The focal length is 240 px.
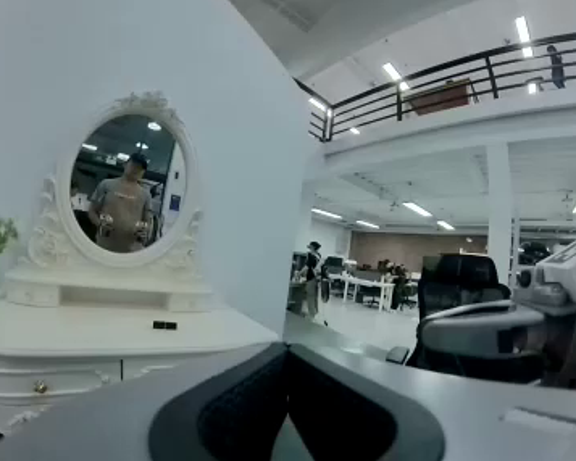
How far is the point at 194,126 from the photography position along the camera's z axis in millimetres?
1025

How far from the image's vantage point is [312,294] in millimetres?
4456

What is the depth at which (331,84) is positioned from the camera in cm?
430.3

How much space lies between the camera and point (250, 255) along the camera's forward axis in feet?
4.143

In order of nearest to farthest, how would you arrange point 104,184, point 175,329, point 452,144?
point 175,329
point 104,184
point 452,144

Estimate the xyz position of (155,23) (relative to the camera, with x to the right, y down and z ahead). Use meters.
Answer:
(-0.626, -0.976, 0.847)

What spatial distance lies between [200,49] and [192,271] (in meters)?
1.098

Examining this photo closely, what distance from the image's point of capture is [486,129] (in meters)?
2.067

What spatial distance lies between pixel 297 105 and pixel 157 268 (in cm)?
127.3

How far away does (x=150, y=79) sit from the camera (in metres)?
0.872

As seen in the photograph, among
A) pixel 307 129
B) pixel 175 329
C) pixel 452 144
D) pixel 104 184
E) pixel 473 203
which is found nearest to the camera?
pixel 175 329

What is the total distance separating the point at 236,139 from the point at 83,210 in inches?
30.32

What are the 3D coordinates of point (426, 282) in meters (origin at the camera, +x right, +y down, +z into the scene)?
(0.833, 0.319, 1.332)

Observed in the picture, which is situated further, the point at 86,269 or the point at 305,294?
the point at 305,294

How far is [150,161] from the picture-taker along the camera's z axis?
942 mm

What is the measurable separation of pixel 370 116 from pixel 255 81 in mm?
3038

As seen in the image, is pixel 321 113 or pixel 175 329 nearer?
pixel 175 329

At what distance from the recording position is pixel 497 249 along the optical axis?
1.946m

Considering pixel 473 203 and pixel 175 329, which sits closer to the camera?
pixel 175 329

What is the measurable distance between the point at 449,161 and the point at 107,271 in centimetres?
375.8

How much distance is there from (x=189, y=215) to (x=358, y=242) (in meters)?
4.614

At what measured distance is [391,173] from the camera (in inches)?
155.18

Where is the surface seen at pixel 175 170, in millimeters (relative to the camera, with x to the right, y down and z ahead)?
(-505, -270, 1012)
